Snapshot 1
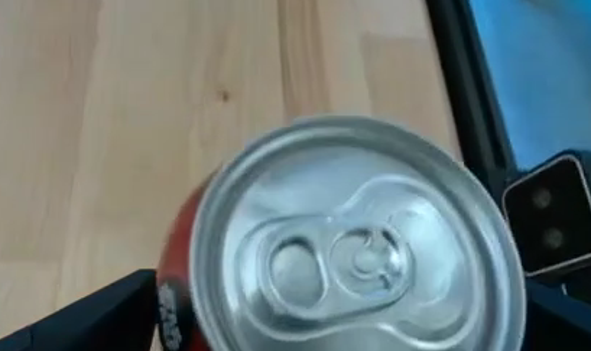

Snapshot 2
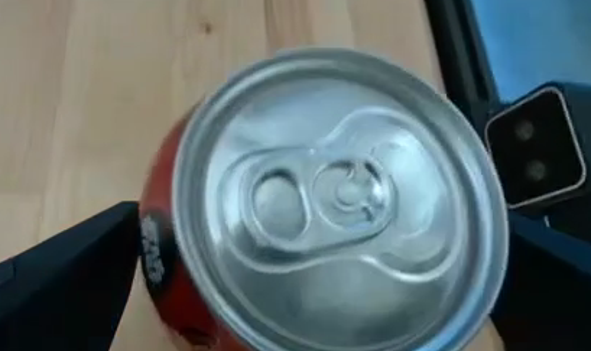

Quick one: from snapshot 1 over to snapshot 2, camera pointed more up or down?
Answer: down
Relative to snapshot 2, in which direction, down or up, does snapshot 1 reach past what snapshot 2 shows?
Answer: up
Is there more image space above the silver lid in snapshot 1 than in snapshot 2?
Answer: yes
